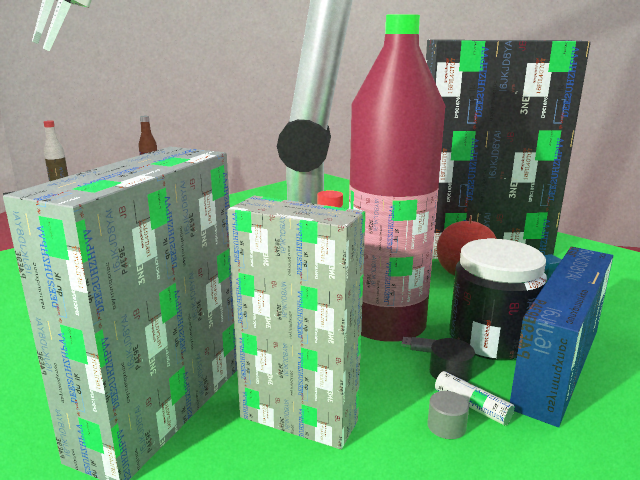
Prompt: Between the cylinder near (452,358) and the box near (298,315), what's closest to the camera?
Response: That's the box.

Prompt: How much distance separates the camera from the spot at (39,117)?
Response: Its depth is about 342.2 cm.

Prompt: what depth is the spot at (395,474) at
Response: Roughly 39.2 cm from the viewpoint.

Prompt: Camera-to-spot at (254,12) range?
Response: The camera is 295.0 cm from the spot at (254,12).

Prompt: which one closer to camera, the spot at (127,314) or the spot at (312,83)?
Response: The spot at (127,314) is closer to the camera.

